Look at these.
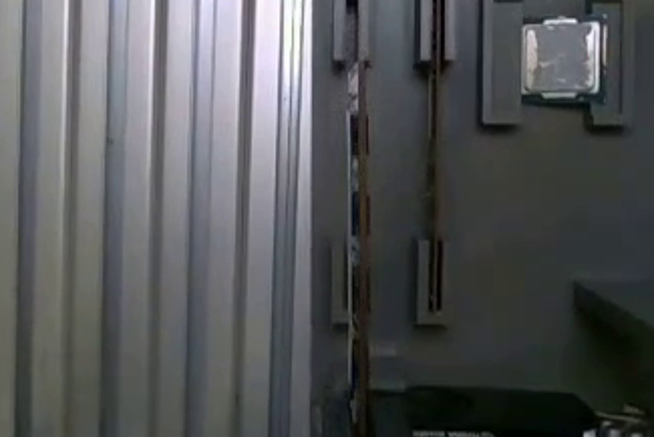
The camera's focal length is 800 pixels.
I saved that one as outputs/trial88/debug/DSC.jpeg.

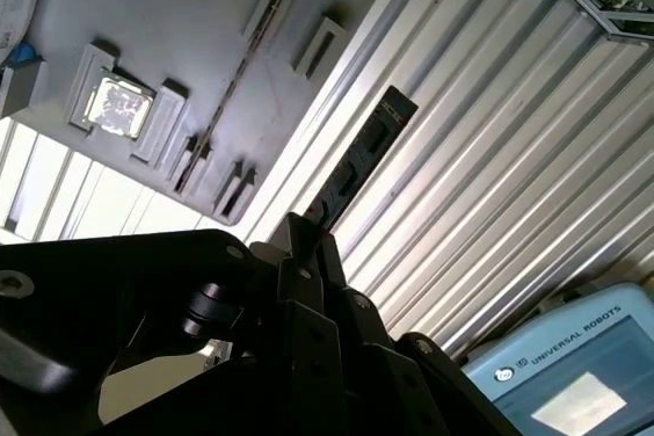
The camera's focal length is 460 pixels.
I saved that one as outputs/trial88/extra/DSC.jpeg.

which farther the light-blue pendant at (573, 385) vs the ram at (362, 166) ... the light-blue pendant
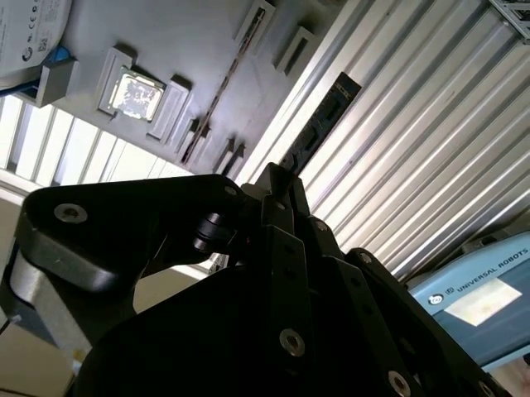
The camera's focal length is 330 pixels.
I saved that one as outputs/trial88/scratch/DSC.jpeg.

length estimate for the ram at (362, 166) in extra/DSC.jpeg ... 4.8 cm
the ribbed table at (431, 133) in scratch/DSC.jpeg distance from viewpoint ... 30.2 cm
